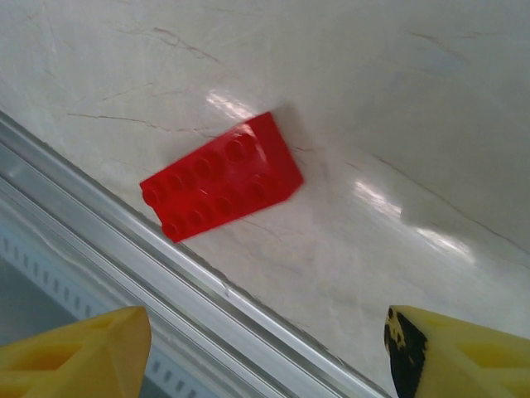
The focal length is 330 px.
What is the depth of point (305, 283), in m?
0.15
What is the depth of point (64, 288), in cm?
24.9
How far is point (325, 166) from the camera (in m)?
0.12
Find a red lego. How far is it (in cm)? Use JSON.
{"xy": [245, 172], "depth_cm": 11.8}
